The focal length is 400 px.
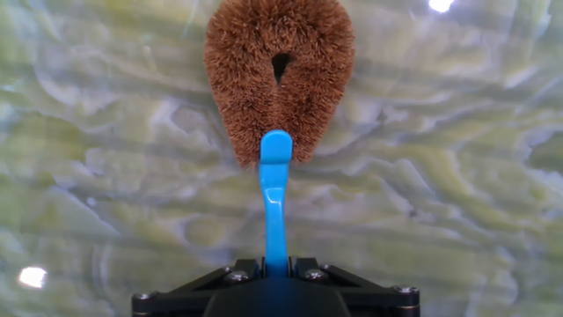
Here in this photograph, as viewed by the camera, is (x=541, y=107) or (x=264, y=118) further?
(x=541, y=107)

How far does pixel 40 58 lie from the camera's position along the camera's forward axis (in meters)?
0.24

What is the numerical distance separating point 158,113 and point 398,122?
0.15 m

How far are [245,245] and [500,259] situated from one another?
0.20 meters

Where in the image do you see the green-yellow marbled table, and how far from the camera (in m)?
(457,176), 0.281 m

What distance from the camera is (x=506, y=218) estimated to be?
0.30 metres

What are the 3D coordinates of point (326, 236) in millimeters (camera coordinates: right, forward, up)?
(32, 301, -62)

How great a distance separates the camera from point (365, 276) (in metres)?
0.32

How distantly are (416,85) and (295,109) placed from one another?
3.77 inches

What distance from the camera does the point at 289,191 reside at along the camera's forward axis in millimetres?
282

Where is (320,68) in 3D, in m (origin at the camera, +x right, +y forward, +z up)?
(0.018, 0.191, 0.042)

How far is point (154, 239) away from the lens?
297 millimetres

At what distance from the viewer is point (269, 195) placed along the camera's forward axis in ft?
0.58

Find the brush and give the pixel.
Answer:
(279,79)

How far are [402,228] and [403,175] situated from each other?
0.05 metres

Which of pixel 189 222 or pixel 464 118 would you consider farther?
pixel 189 222

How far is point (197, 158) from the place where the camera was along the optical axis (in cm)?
26.9

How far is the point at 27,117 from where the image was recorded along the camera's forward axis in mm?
252

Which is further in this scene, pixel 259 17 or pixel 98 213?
pixel 98 213
